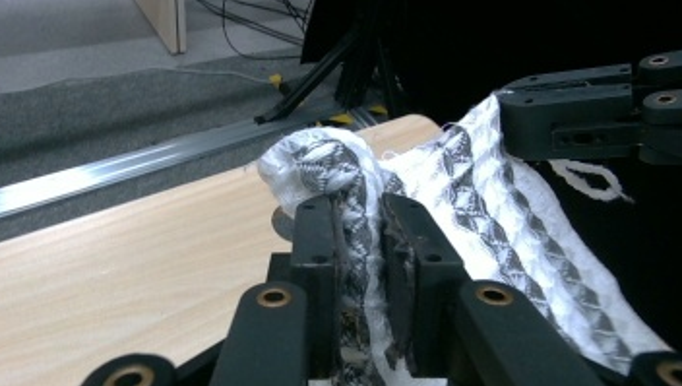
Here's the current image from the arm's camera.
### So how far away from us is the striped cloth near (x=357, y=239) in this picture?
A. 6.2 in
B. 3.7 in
B

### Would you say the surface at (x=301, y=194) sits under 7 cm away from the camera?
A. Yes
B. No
B

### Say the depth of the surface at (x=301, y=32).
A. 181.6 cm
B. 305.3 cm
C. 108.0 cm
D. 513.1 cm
A

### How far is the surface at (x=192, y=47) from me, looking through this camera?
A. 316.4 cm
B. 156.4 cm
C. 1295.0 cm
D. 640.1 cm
B

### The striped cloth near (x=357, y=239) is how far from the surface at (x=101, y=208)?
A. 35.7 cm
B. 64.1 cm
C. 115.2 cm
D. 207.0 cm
C

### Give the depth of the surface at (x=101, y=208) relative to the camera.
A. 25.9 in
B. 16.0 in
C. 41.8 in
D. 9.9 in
C

